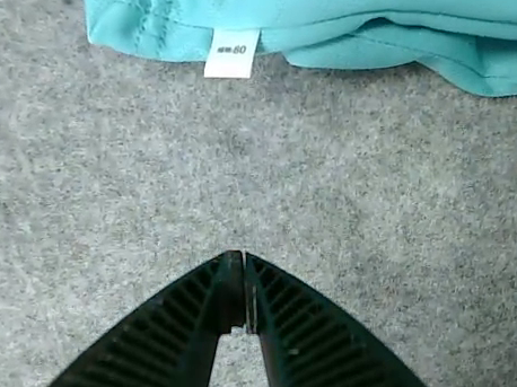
Viewed in portrait after an anticlockwise quarter-turn, does the teal shirt @ (x=514, y=7) lie toward the top or bottom?

Top

For someone behind the camera facing the same way, is the teal shirt @ (x=514, y=7) on their left-hand side?

No

